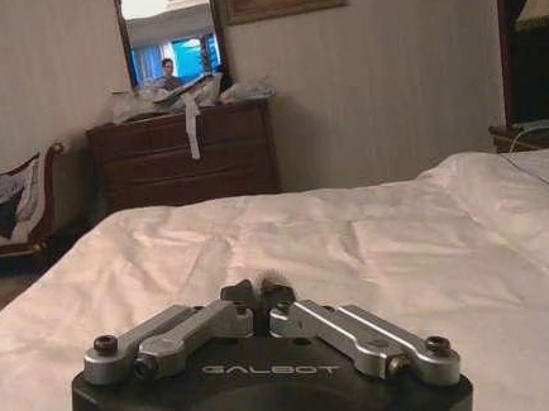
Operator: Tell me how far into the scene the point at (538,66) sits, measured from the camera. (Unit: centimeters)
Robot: 323.1 cm
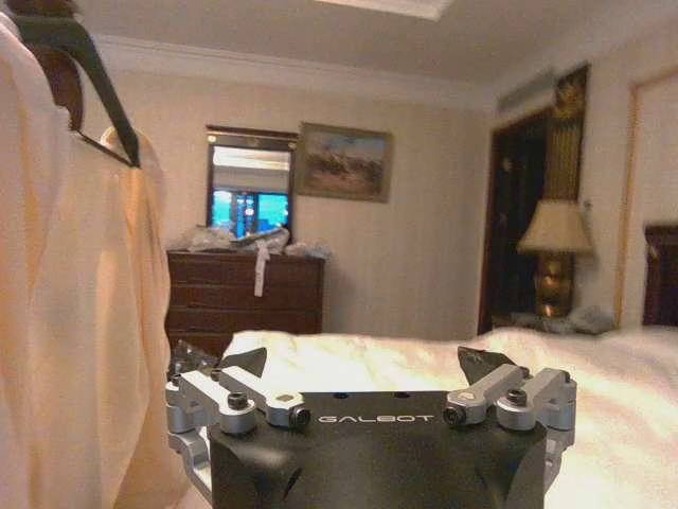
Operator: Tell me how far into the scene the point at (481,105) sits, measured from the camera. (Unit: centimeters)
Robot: 393.0 cm
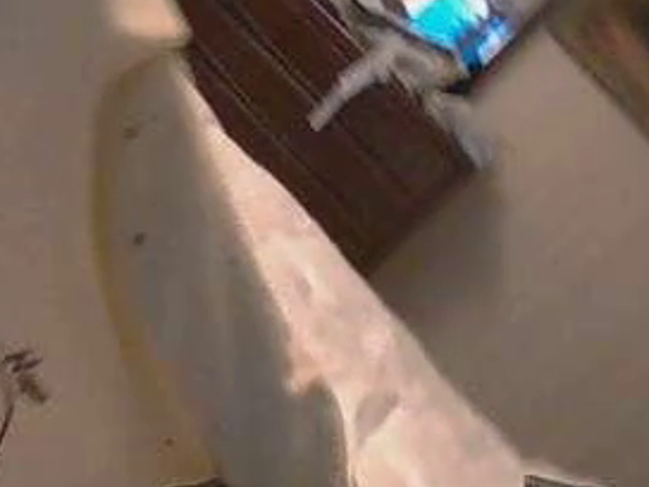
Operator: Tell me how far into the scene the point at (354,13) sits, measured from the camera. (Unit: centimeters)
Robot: 318.3 cm
